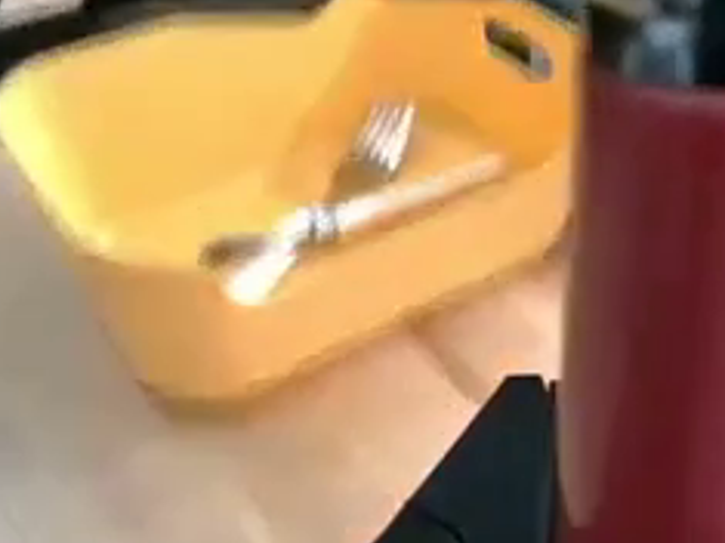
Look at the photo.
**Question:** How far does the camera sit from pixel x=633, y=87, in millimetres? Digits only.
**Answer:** 44

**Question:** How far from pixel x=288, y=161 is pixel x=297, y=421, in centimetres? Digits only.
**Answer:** 15.0

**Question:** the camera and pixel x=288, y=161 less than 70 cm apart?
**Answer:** Yes.

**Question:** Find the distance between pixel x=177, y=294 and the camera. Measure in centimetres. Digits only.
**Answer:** 30.5

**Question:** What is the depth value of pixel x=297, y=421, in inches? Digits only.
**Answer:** 13.6

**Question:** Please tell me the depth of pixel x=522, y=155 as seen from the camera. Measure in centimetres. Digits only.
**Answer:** 41.9

